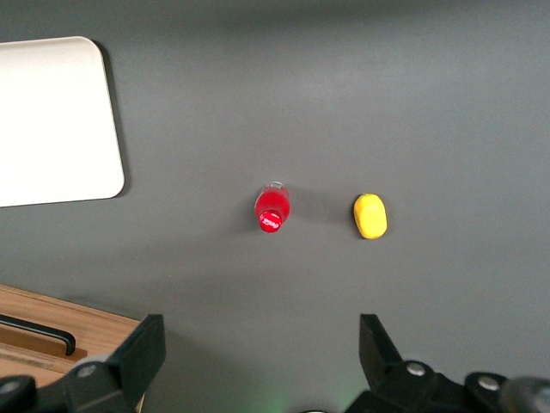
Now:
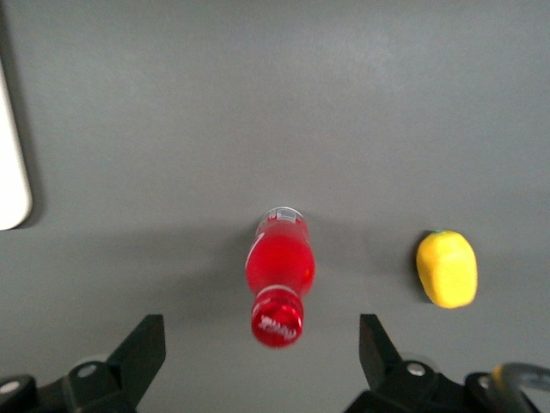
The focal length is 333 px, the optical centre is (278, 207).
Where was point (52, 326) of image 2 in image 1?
[135, 257]
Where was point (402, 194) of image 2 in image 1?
[344, 172]
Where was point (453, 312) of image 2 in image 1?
[377, 244]
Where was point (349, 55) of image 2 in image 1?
[310, 93]
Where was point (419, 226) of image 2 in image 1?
[354, 192]
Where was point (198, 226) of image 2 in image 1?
[224, 194]
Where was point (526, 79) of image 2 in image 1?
[412, 106]
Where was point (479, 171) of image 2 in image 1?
[388, 159]
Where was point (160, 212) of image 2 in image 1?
[201, 186]
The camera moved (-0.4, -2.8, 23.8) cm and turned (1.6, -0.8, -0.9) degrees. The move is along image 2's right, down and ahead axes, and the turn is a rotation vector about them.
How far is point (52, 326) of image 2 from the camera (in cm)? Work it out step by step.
Same point in image 1: (135, 257)
Lens distortion: small
With the camera's turn undone = (135, 257) rotated by (-1.6, 0.8, 0.9) degrees = (139, 264)
Shift in x = 139 − 52 = 87 px
Pixels from centre = 139 − 278 = -139 px
Depth = (focal length × move right − pixels from centre × move ahead) / shift = (333 × (-0.4) − (-139) × 23.8) / 87 = (-133.2 − (-3308.2)) / 87 = 3175 / 87 = 36.5 cm
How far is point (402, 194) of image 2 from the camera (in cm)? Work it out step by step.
Same point in image 1: (344, 172)
Lens distortion: small
With the camera's turn undone = (344, 172) rotated by (-1.6, 0.8, 0.9) degrees = (349, 182)
Shift in x = 349 − 402 = -53 px
Pixels from centre = 349 − 278 = 71 px
Depth = (focal length × move right − pixels from centre × move ahead) / shift = (333 × (-0.4) − 71 × 23.8) / (-53) = (-133.2 − 1689.8) / (-53) = -1823 / (-53) = 34.4 cm
